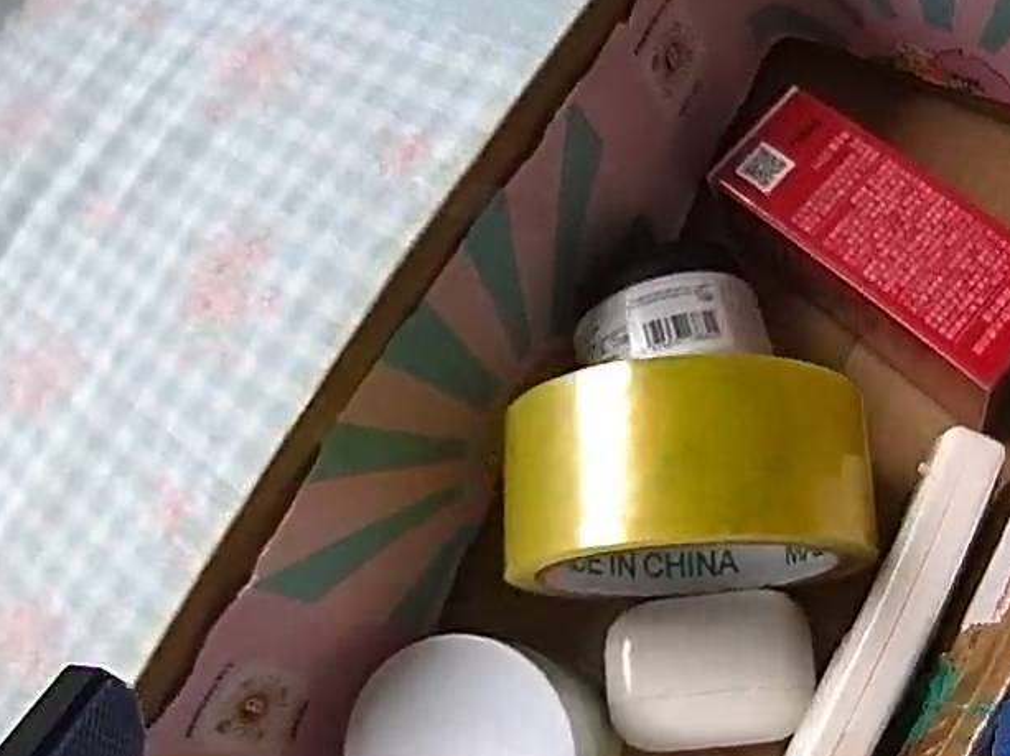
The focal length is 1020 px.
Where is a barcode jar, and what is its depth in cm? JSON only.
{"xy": [674, 320], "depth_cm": 27.1}
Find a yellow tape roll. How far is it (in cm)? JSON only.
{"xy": [682, 465], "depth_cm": 22.5}
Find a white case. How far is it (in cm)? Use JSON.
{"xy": [715, 671], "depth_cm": 25.5}
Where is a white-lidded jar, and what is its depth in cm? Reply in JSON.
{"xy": [476, 753], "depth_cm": 25.7}
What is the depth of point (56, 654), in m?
0.365
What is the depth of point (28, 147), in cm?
46.9
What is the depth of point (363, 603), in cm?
27.6
